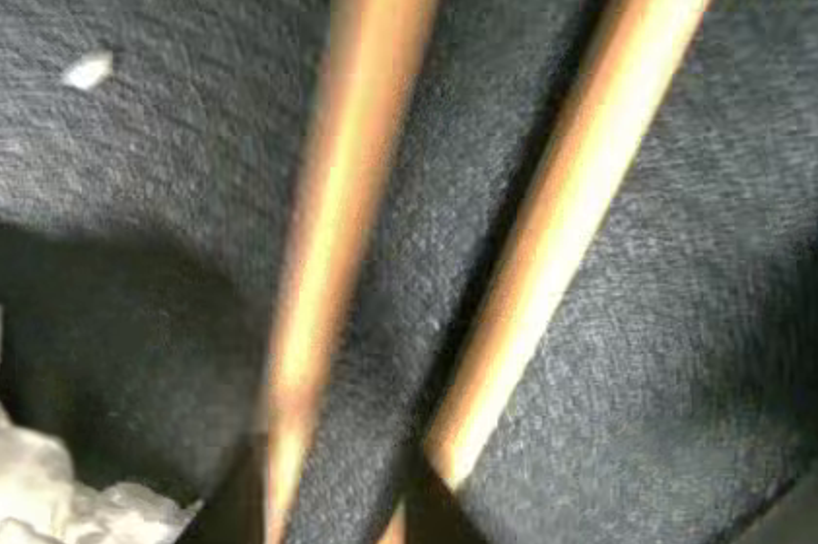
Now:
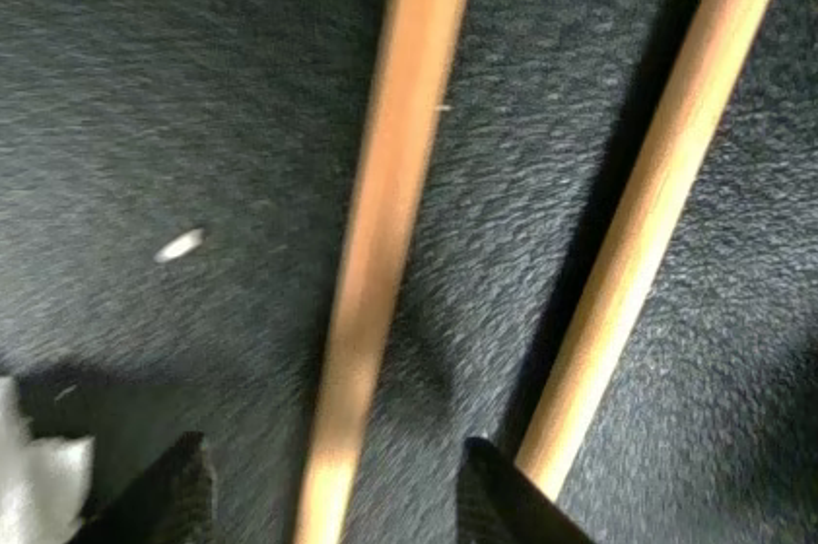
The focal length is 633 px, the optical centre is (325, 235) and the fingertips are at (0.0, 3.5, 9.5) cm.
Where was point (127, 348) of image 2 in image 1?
[34, 199]
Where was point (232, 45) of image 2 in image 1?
out of view
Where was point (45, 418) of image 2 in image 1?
out of view
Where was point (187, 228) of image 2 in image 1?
[95, 49]
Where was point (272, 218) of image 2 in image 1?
[197, 44]
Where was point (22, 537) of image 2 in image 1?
out of view
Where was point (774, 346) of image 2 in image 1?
[776, 237]
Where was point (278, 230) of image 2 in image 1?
[205, 59]
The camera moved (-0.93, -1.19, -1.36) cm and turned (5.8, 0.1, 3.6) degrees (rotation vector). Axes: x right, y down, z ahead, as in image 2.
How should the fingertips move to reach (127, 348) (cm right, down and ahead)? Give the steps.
Same point in image 1: (34, 199)
Lens distortion: small
Without the rotation = (34, 199) rotated by (-5.8, -0.1, -3.6) degrees = (33, 282)
Disparity in x = 33 - 127 = -94 px
Pixels from centre = 33 - 325 = -292 px
Depth = (focal length · move right - pixels from centre · move ahead) / disparity = (633 · (-0.93) - (-292) · (-1.36)) / (-94) = (-588.69 - 397.12) / (-94) = -985.81 / (-94) = 10.5 cm
Right of the camera = (x - centre x) · depth / focal length = (127 - 325) · 10.5 / 633 = -3.3 cm
Down from the camera = (y - centre y) · depth / focal length = (348 - 235) · 10.5 / 633 = 1.9 cm
From the fingertips = (right, down, depth) - fingertips = (-3.3, 1.9, 10.5) - (0.0, 3.5, 9.5) = (-3.3, -1.6, 1.0) cm
Between the fingers? no
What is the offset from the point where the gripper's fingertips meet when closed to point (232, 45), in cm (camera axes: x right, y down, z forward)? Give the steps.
Same point in image 1: out of view, so can't triangulate
Estimated depth ≈ 8.3 cm
Right of the camera = (x - centre x) · depth / focal length = (232 - 325) · 8.3 / 633 = -1.2 cm
Down from the camera = (y - centre y) · depth / focal length = (45 - 235) · 8.3 / 633 = -2.5 cm
From the fingertips = (right, down, depth) - fingertips = (-1.2, -2.5, 8.3) - (0.0, 3.5, 9.5) = (-1.2, -6.0, -1.2) cm
Between the fingers? no
